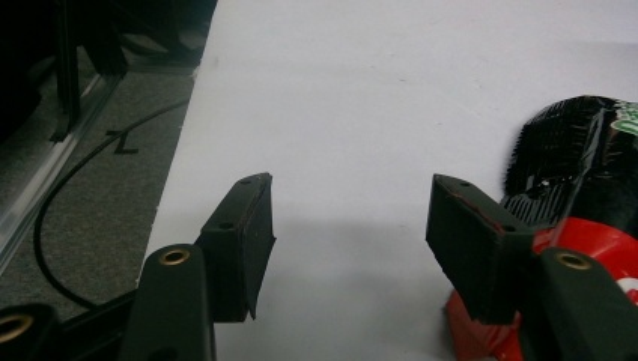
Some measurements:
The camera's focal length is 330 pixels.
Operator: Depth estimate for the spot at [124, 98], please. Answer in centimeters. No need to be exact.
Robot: 109 centimeters
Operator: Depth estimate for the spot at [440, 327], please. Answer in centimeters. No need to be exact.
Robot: 11 centimeters
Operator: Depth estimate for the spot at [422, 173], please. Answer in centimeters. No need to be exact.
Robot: 15 centimeters
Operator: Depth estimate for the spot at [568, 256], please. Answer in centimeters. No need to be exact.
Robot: 6 centimeters
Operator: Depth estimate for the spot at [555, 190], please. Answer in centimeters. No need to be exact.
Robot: 12 centimeters
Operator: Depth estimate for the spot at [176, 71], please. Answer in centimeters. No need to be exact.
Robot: 120 centimeters
